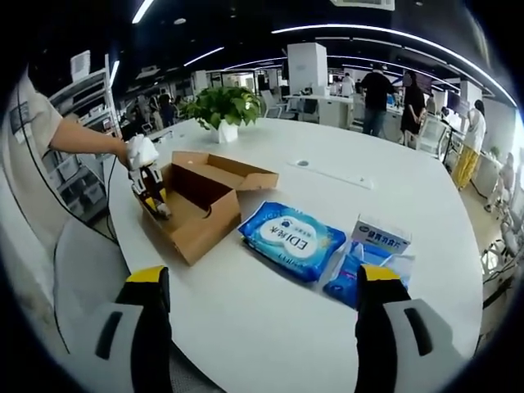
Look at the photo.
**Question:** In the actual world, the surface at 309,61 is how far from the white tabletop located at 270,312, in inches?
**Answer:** It comes to 232.1 in.

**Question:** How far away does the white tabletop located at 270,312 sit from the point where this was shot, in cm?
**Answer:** I'd estimate 21.7 cm.

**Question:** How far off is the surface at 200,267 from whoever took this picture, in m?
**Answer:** I'd say 0.291 m.

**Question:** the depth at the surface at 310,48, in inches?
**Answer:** Its depth is about 147.1 in.

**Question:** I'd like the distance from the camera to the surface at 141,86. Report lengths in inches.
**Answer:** The depth is 163.4 in.

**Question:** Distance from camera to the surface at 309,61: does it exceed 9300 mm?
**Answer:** No

